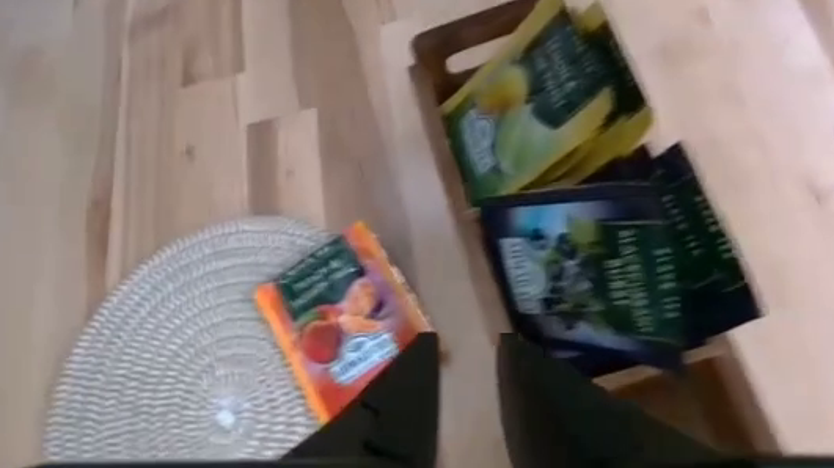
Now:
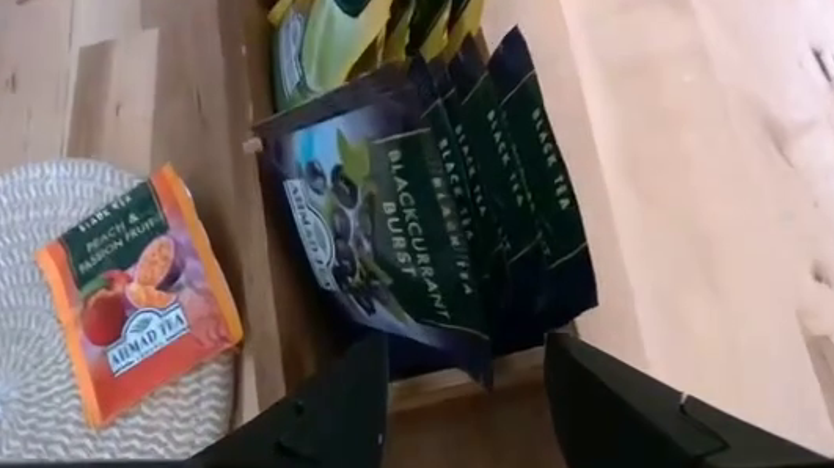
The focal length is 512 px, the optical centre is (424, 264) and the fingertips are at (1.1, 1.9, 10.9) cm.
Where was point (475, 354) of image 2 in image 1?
[665, 356]
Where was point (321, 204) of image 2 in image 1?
[540, 256]
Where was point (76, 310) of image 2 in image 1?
[293, 337]
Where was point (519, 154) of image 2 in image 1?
[693, 224]
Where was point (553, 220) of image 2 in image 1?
[718, 266]
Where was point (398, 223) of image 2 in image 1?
[618, 273]
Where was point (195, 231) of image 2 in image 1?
[388, 273]
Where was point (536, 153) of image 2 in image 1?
[700, 223]
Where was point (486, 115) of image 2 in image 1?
[662, 198]
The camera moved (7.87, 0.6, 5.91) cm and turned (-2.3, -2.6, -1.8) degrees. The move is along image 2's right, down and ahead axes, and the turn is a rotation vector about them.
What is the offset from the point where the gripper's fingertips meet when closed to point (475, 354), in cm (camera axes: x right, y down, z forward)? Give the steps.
Match in image 1: (665, 356)
Lens distortion: small
Without the rotation = (665, 356) rotated by (2.3, 2.6, 1.8) degrees = (689, 345)
Disparity in x = 689 − 475 = 214 px
Pixels from centre = 689 − 424 = 265 px
Depth = (focal length × move right − pixels from centre × move ahead) ÷ disparity = (512 × 7.87 − 265 × 5.91) ÷ 214 = (4029.44 − 1566.15) ÷ 214 = 2463.29 ÷ 214 = 11.5 cm
Right of the camera = (x − centre x) × depth ÷ focal length = (475 − 424) × 11.5 ÷ 512 = 1.1 cm
Down from the camera = (y − centre y) × depth ÷ focal length = (354 − 264) × 11.5 ÷ 512 = 2.0 cm
From the fingertips = (right, down, depth) − fingertips = (1.1, 2.0, 11.5) − (1.1, 1.9, 10.9) = (0.0, 0.1, 0.6) cm
Would closing now pinch that exact spot? yes
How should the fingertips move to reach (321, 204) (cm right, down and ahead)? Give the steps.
Match in image 1: (540, 256)
Lens distortion: small
Without the rotation = (540, 256) rotated by (2.3, 2.6, 1.8) degrees = (565, 239)
Disparity in x = 565 − 321 = 244 px
Pixels from centre = 565 − 424 = 141 px
Depth = (focal length × move right − pixels from centre × move ahead) ÷ disparity = (512 × 7.87 − 141 × 5.91) ÷ 244 = (4029.44 − 833.31) ÷ 244 = 3196.13 ÷ 244 = 13.1 cm
Right of the camera = (x − centre x) × depth ÷ focal length = (321 − 424) × 13.1 ÷ 512 = -2.6 cm
Down from the camera = (y − centre y) × depth ÷ focal length = (204 − 264) × 13.1 ÷ 512 = -1.5 cm
From the fingertips = (right, down, depth) − fingertips = (-2.6, -1.5, 13.1) − (1.1, 1.9, 10.9) = (-3.7, -3.4, 2.2) cm
Would closing now pinch that exact spot? no
